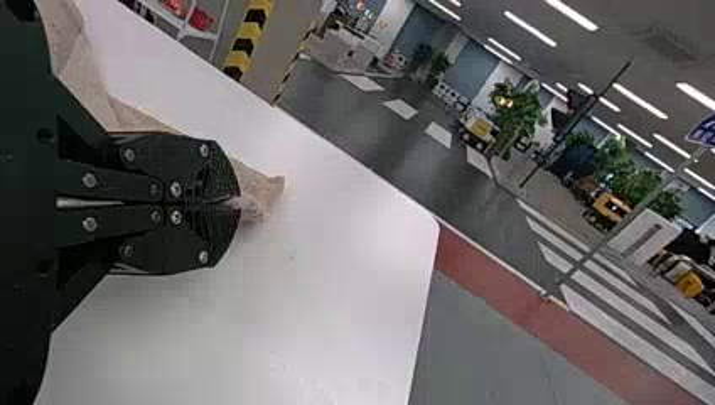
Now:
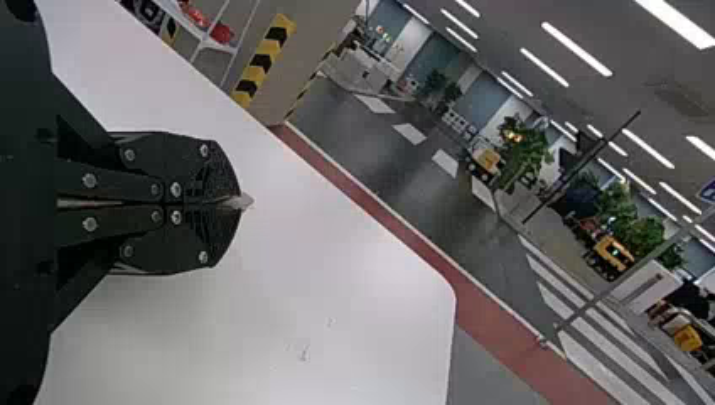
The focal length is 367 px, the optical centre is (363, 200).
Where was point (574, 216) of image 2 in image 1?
[572, 177]
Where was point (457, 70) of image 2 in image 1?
[443, 40]
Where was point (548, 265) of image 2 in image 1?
[548, 225]
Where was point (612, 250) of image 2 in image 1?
[611, 206]
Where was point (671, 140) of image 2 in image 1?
[662, 90]
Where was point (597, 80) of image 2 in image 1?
[584, 35]
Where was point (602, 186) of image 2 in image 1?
[598, 144]
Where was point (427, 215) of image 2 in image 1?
[425, 187]
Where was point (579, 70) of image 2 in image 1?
[564, 27]
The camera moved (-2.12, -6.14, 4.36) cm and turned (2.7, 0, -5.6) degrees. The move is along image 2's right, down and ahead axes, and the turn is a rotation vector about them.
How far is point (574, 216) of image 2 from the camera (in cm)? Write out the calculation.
Same point in image 1: (572, 177)
Lens distortion: small
Corrected for the turn = (572, 177) rotated by (-2.7, 0, 5.6) degrees = (572, 215)
Shift in x = 572 - 574 = -2 px, too small to triangulate
Depth ≈ 1058.7 cm
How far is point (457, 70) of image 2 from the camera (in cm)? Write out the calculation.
Same point in image 1: (443, 40)
Lens distortion: small
Corrected for the turn = (443, 40) rotated by (-2.7, 0, 5.6) degrees = (456, 68)
Shift in y = 68 - 70 = -2 px, too small to triangulate
Depth ≈ 1015.1 cm
